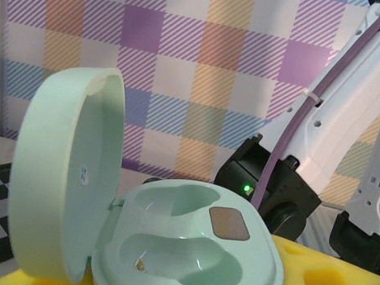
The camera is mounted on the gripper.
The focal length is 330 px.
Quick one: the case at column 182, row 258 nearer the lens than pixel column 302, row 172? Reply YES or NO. YES
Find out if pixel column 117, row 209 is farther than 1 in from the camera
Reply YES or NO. YES
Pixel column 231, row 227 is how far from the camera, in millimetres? 76 mm
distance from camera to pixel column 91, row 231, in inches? 2.9 in
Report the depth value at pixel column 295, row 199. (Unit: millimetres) 269 mm
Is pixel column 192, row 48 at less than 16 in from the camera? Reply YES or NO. NO
